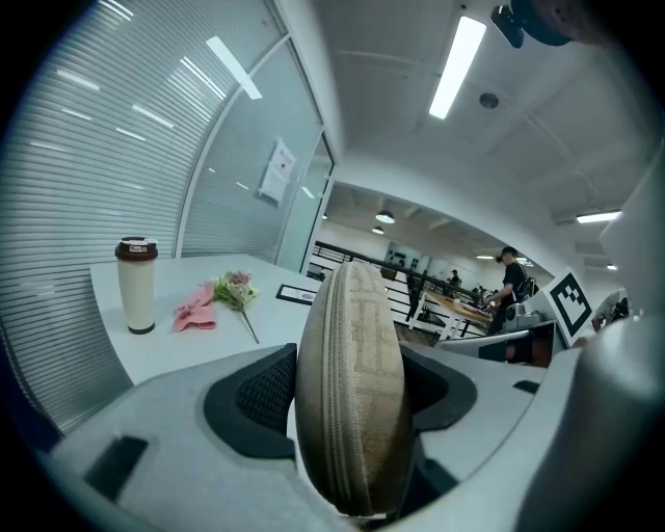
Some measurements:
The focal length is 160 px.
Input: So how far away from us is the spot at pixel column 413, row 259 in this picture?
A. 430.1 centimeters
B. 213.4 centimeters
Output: A. 430.1 centimeters
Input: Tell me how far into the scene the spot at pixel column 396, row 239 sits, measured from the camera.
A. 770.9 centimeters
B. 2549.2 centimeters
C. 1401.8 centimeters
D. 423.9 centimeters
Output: D. 423.9 centimeters
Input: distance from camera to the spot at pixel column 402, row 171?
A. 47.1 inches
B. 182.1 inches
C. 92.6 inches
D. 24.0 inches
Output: C. 92.6 inches
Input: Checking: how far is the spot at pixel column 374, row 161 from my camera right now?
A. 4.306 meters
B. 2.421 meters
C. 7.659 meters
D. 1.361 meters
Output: B. 2.421 meters
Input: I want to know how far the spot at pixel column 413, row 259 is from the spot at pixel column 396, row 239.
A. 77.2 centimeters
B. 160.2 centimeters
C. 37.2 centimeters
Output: A. 77.2 centimeters
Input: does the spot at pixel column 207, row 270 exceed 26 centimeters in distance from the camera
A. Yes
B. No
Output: A. Yes
